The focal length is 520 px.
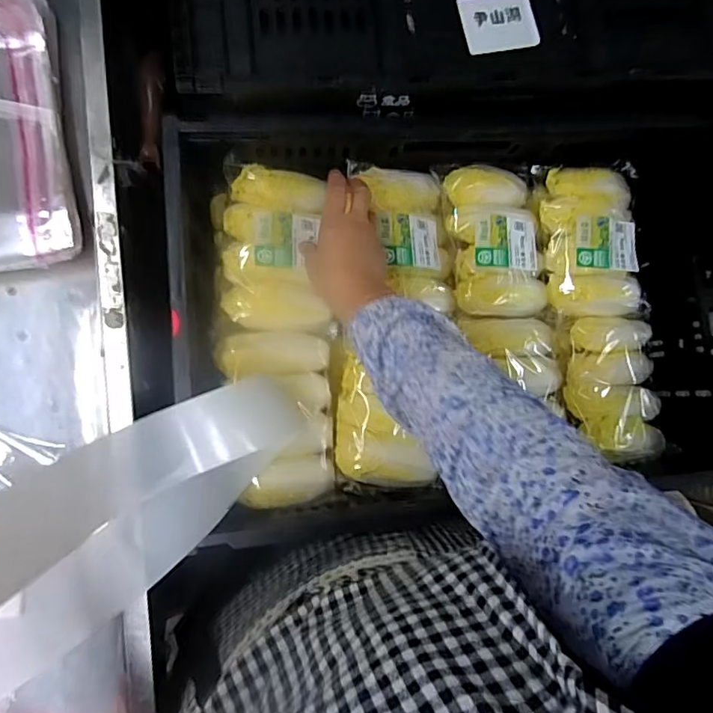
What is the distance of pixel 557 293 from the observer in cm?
59.4

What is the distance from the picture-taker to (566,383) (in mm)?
589

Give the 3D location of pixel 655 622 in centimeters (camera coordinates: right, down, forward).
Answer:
(12.7, 11.3, 22.0)

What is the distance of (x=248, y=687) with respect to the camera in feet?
1.026

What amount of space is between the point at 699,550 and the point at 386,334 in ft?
0.810

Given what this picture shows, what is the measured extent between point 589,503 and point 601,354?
1.104 feet

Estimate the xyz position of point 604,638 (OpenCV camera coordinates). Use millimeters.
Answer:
(110, 125, 232)

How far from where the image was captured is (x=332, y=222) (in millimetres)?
465

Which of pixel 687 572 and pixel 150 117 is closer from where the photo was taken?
pixel 687 572

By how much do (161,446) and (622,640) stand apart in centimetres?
36.0

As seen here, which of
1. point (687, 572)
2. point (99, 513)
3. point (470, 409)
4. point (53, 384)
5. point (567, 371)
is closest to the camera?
point (687, 572)

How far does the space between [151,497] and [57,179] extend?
0.914 feet

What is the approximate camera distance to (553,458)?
0.323 meters

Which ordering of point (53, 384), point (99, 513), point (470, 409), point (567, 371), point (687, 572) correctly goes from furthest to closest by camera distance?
point (567, 371)
point (53, 384)
point (99, 513)
point (470, 409)
point (687, 572)

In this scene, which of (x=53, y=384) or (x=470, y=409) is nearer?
(x=470, y=409)

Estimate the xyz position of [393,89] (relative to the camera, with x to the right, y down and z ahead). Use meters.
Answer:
(0.035, -0.255, 0.479)

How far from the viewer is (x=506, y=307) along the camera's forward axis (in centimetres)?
58.0

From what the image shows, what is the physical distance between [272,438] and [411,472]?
0.481 feet

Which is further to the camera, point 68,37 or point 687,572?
point 68,37

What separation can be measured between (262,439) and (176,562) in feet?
0.397

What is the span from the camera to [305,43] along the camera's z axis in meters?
0.475

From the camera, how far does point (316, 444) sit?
54.4cm

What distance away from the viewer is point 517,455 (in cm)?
33.8
